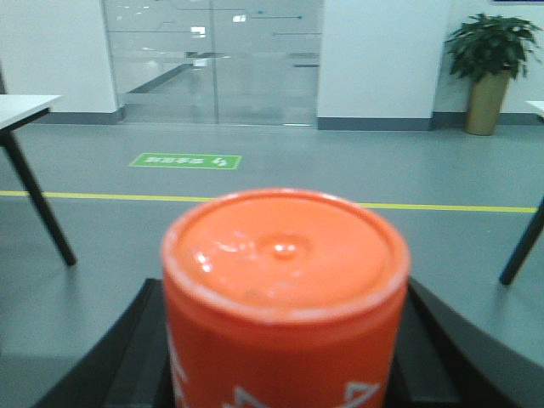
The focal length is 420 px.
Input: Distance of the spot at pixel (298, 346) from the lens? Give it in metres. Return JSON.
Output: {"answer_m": 0.07}
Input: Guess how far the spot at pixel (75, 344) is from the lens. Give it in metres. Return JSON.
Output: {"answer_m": 1.47}
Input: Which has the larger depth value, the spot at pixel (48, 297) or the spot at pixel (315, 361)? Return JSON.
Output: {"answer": "spot at pixel (48, 297)"}
